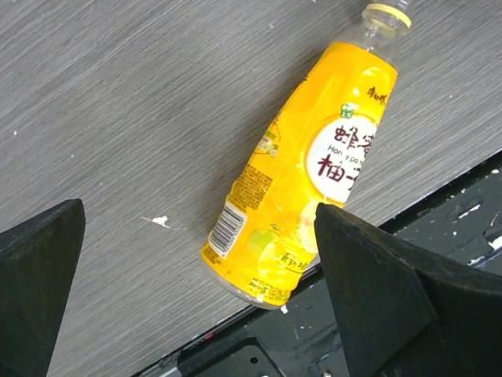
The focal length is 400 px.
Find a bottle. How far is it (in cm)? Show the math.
Pixel: (303, 168)
Edge pixels: (274, 120), (360, 166)
Apparent size = √((360 - 274)² + (166 - 120)²) = 98 px
Actual size ≈ 6.0 cm
Distance from the camera = focal length · actual size / apparent size = 400 · 6.0 / 98 = 24.5 cm
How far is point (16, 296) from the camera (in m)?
0.095
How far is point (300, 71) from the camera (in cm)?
28.8
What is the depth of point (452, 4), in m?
0.280
